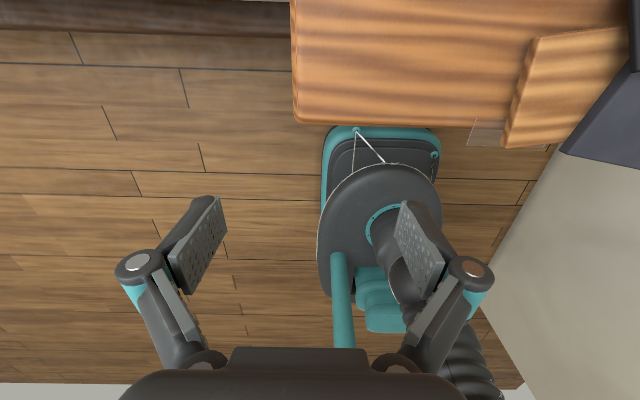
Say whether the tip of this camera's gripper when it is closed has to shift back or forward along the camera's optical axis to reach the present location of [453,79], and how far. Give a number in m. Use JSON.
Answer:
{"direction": "forward", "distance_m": 0.063}

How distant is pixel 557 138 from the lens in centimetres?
21.3

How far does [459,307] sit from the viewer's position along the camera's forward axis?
0.275ft

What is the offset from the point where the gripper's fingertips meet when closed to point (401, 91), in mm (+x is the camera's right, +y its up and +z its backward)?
(74, 100, -68)

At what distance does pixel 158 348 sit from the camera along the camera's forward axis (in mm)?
73

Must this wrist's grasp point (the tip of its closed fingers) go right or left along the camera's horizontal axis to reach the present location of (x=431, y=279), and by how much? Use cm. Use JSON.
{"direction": "right", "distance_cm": 5.0}

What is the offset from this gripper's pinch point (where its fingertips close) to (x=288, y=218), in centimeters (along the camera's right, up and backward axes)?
(-14.5, -8.0, -102.2)

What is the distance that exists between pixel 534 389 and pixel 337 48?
1.545 metres

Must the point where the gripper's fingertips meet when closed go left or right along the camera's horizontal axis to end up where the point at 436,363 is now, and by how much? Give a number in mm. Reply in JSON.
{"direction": "right", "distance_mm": 39}

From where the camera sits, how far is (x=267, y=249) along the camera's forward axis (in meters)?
1.270

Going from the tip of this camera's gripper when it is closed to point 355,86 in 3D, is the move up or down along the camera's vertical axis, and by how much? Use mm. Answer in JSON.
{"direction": "up", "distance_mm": 103}

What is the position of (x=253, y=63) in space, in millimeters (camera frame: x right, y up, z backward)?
(-221, 453, -804)

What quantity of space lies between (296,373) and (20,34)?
4.271ft

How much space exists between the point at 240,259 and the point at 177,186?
0.495 meters

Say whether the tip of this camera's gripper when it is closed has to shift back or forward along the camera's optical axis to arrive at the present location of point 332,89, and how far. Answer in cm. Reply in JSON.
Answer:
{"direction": "forward", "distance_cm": 6.7}

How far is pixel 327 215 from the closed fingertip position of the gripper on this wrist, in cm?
53.5

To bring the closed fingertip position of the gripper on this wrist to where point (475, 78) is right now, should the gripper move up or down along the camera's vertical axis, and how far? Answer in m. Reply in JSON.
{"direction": "up", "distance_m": 0.108}

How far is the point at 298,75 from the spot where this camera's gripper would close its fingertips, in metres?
0.127

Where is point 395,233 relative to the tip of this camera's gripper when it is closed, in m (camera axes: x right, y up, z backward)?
(0.048, -0.011, -0.002)

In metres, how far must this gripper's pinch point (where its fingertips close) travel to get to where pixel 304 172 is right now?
0.899
